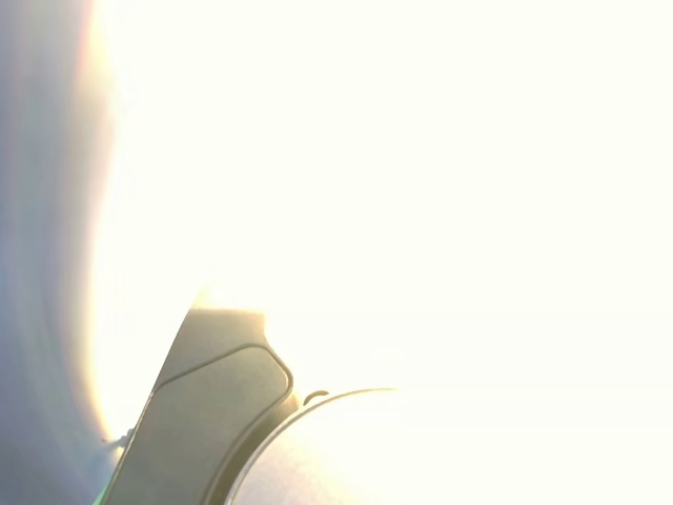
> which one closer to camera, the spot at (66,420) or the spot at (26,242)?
The spot at (26,242)
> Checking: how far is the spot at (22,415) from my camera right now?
28.1 centimeters
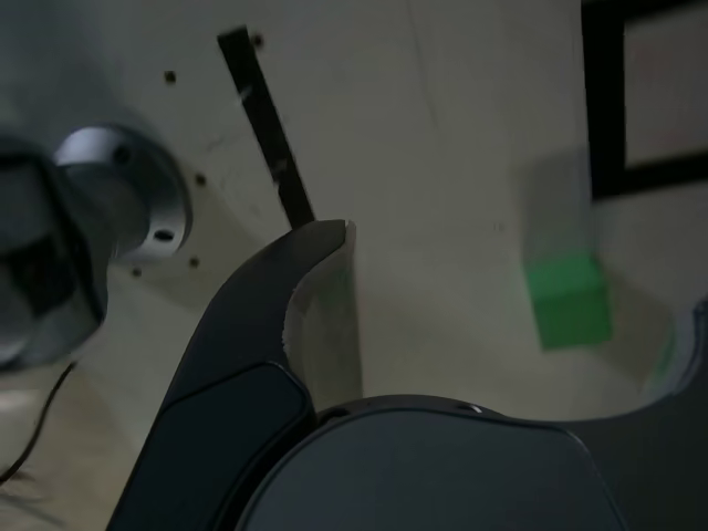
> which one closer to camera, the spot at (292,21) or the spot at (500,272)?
The spot at (292,21)
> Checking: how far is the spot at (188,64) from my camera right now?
26.5 centimeters
